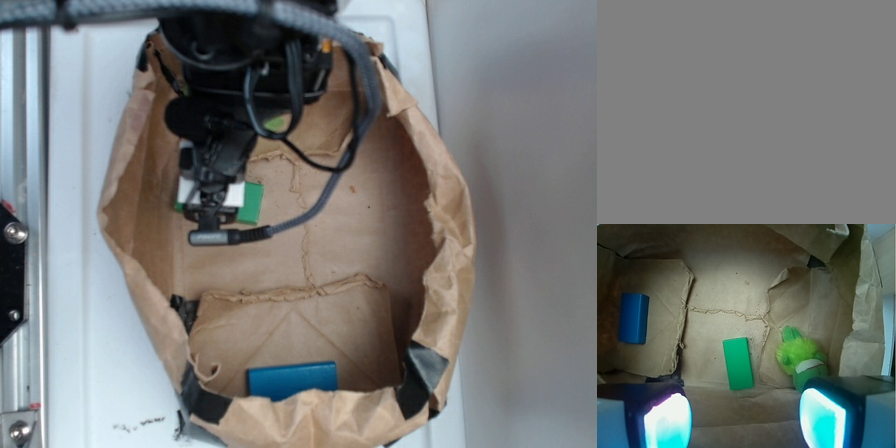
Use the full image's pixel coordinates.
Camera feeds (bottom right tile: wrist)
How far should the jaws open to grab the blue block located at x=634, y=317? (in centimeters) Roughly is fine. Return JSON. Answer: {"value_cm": 3}
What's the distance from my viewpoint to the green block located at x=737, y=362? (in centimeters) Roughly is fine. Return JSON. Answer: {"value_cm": 19}
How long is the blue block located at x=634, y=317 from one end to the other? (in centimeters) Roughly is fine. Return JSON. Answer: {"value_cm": 6}
